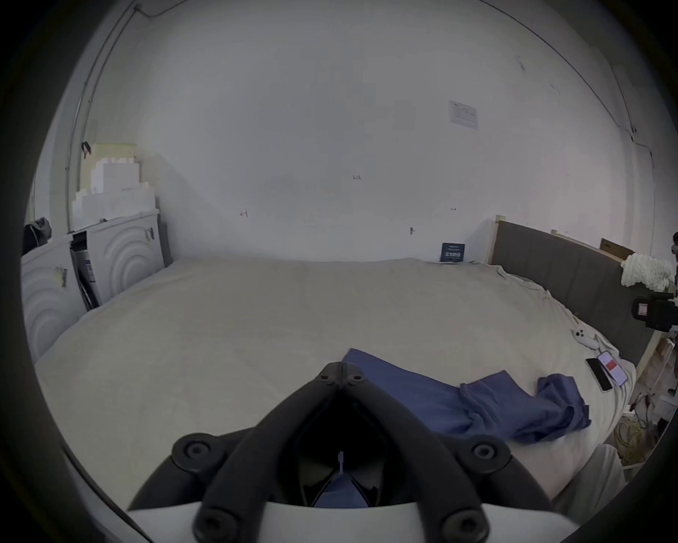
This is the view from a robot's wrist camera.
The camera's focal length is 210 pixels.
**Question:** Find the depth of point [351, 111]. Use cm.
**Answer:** 93.7cm

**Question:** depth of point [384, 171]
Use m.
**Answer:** 1.063m

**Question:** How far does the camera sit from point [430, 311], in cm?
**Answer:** 63.8cm

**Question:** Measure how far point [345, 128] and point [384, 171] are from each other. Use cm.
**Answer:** 32.7cm

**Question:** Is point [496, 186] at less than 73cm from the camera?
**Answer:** no

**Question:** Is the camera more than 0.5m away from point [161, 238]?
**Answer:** yes

